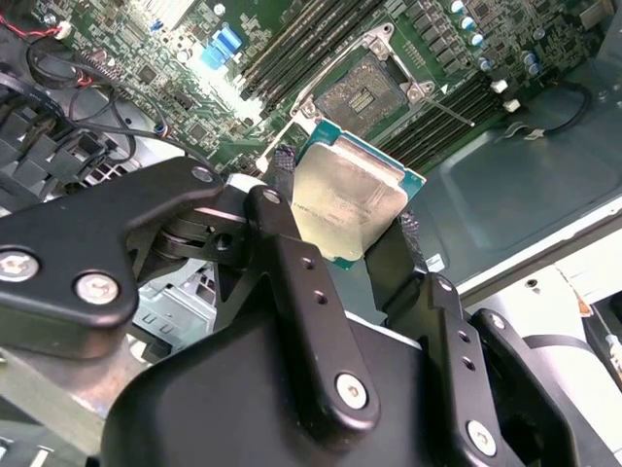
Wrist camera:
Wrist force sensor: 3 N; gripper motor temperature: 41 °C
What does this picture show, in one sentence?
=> A black robot gripper holds a computer processor above a green circuit board with an open socket, inside a metal case.
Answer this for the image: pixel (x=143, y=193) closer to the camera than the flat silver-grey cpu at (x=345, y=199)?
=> yes
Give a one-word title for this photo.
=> Electronics
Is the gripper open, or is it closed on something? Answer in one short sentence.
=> It is closed on a processor chip.
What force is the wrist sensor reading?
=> 3 N
